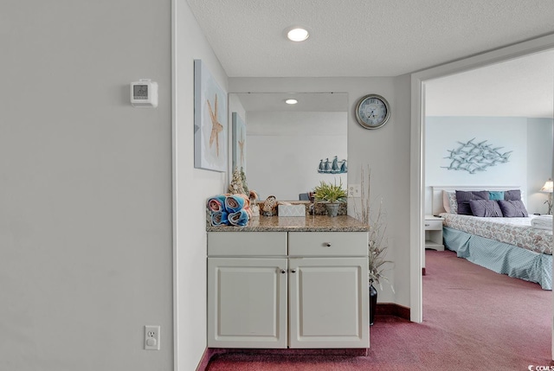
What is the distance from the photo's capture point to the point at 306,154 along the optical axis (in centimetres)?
274

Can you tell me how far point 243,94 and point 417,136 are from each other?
5.03ft

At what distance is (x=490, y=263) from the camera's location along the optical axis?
13.5ft

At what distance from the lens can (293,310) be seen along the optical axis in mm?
1979

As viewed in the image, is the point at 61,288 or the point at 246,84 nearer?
the point at 61,288

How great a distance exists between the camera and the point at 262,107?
2.70 metres

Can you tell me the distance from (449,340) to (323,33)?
238 cm

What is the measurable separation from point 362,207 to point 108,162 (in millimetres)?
2000

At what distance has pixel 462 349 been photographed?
2135mm

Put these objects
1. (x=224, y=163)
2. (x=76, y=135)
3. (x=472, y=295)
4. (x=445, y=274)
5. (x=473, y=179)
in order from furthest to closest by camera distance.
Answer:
(x=473, y=179) → (x=445, y=274) → (x=472, y=295) → (x=224, y=163) → (x=76, y=135)

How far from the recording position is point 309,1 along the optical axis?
1563 millimetres

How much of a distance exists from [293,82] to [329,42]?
0.69 m

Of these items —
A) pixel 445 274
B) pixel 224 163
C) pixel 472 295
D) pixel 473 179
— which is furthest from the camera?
pixel 473 179

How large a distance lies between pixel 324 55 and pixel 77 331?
226cm

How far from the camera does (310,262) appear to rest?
1980 mm

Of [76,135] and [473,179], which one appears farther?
[473,179]

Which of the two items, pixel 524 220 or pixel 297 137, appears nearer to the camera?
pixel 297 137

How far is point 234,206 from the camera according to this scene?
79.1 inches

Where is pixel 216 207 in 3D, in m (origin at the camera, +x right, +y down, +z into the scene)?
(-0.40, 0.14, 2.00)

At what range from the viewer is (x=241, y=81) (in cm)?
267

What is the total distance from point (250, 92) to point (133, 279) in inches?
72.2

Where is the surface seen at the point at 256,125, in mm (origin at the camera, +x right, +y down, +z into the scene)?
(-185, -543, 2729)

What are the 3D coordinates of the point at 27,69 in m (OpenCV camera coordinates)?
(-1.21, -0.56, 1.46)
